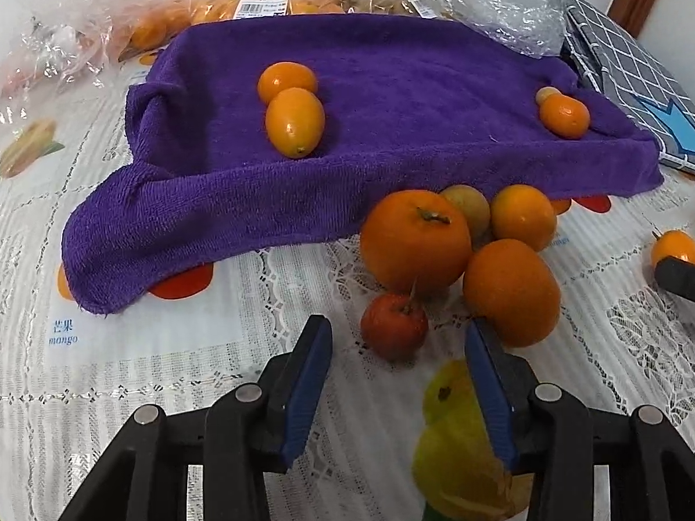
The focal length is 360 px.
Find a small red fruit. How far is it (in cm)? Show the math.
Location: (394, 325)
Edge pixels: (376, 356), (411, 298)
Apparent size = sqrt((411 - 376)^2 + (356 - 298)^2) = 68 px
Real size: about 2.4 cm
Depth = focal length * real size / apparent size = 360 * 2.4 / 68 = 12.7 cm
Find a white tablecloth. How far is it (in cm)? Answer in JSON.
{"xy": [172, 354], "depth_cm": 10.6}
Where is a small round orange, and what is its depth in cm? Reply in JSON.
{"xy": [565, 116], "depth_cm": 23.1}
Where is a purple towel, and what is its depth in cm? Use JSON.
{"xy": [405, 133], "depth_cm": 21.1}
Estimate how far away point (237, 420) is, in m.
0.06
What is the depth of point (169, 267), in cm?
12.1
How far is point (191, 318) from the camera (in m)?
0.12
